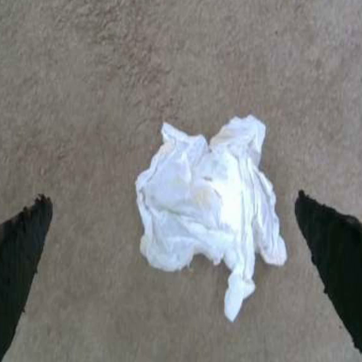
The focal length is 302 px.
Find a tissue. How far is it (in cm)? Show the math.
Location: (210, 202)
Endpoints: (143, 227), (276, 215)
Apparent size = sqrt((276 - 143)^2 + (227 - 215)^2) = 134 px
True size ≈ 9.8 cm
Depth = focal length * true size / apparent size = 302 * 9.8 / 134 = 22.1 cm
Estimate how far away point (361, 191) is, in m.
0.223
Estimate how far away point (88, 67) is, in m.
0.259
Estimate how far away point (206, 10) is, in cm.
24.9
